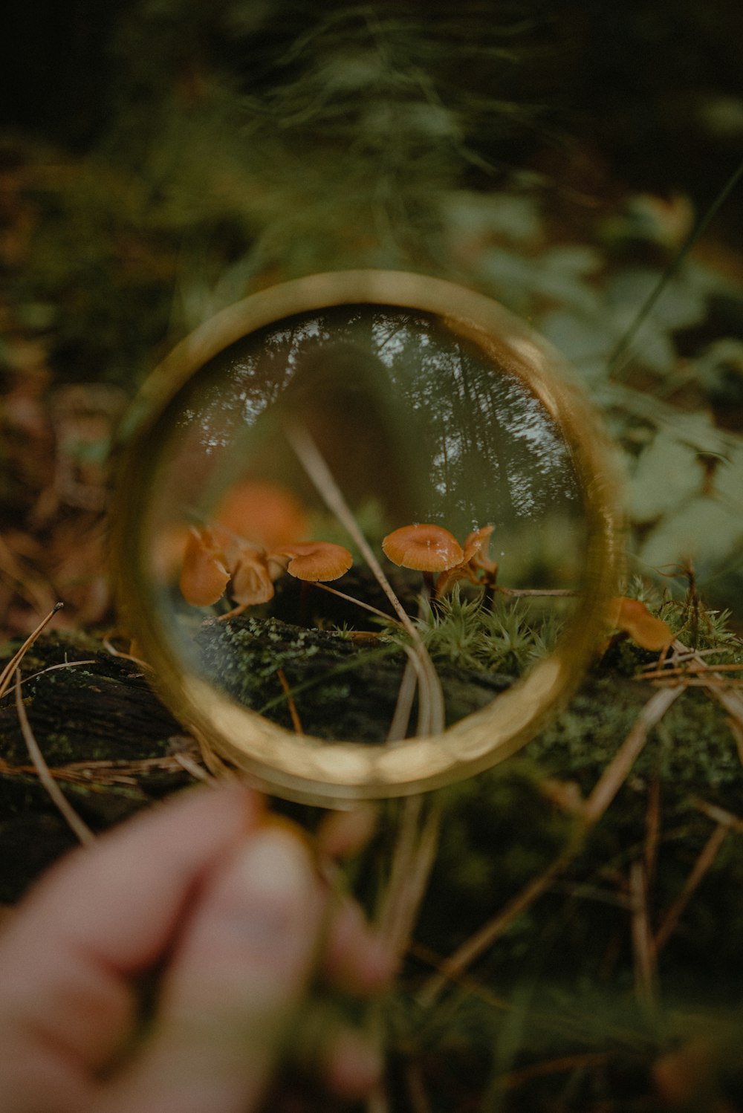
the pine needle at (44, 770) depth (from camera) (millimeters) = 133
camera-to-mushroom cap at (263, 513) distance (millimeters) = 140
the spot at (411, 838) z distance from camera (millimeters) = 125
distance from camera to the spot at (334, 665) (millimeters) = 129
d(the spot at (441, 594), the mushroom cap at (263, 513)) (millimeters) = 40
